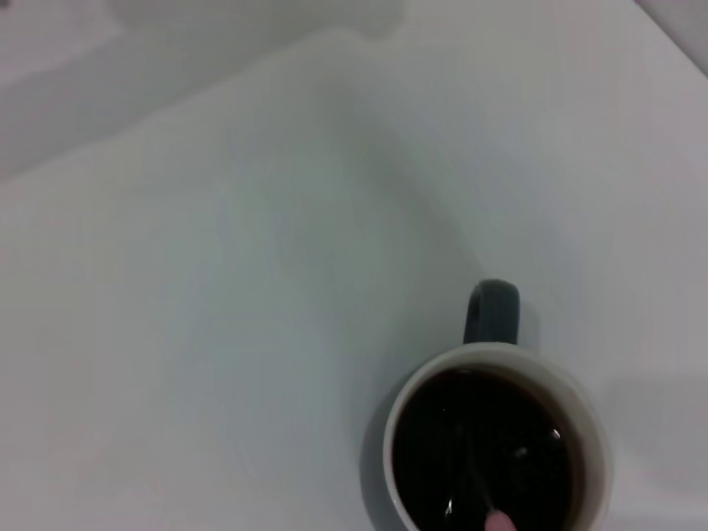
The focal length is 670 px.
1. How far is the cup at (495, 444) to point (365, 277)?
11.3 cm
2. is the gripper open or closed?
can't tell, it's not clearly visible
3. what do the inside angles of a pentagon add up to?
the inside angles of a pentagon add up to 540 degrees.
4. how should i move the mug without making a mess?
keep it upright and move it slowly so the dark liquid doesn't spill.
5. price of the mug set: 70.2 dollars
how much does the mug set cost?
70.2 dollars
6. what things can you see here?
a mug of dark liquid, a white surface, a small pink tip
